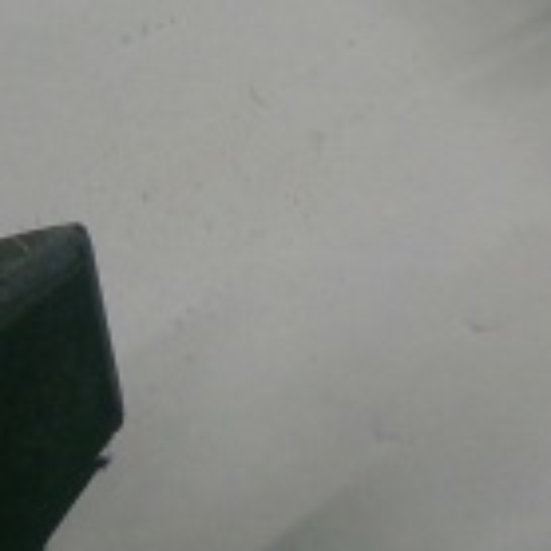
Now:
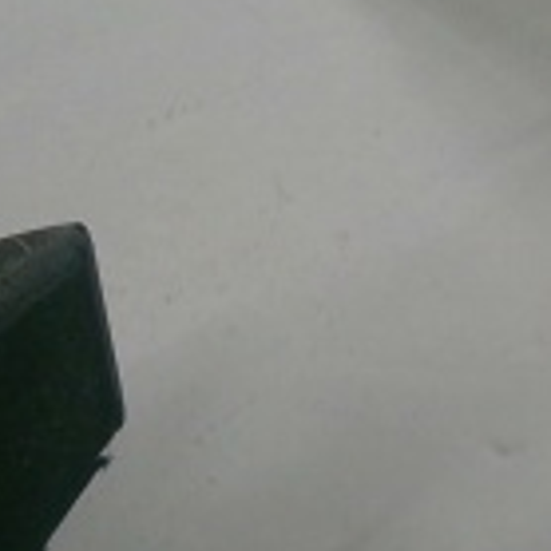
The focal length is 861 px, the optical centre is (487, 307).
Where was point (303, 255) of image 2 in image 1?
[279, 156]
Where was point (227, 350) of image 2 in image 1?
[206, 242]
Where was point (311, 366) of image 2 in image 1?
[288, 255]
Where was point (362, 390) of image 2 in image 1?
[339, 276]
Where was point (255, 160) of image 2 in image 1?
[230, 70]
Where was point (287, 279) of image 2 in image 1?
[263, 177]
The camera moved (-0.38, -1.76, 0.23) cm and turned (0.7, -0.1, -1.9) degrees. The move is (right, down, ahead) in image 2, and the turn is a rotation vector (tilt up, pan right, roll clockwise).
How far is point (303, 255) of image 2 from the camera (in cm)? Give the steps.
Same point in image 1: (279, 156)
Lens distortion: small
Without the rotation = (279, 156) rotated by (-0.7, 0.1, 1.9) degrees = (286, 160)
Parallax in y = 160 - 255 = -95 px
Pixels from centre = 160 - 307 = -147 px
Depth = (focal length * move down - pixels from centre * move ahead) / parallax = (861 * (-1.76) - (-147) * 0.23) / (-95) = (-1515.36 - (-33.81)) / (-95) = -1481.55 / (-95) = 15.6 cm
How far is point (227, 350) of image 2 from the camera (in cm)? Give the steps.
Same point in image 1: (206, 242)
Lens distortion: small
Without the rotation = (206, 242) rotated by (-0.7, 0.1, 1.9) degrees = (210, 243)
Parallax in y = 243 - 350 = -107 px
Pixels from centre = 243 - 307 = -64 px
Depth = (focal length * move down - pixels from centre * move ahead) / parallax = (861 * (-1.76) - (-64) * 0.23) / (-107) = (-1515.36 - (-14.72)) / (-107) = -1500.64 / (-107) = 14.0 cm
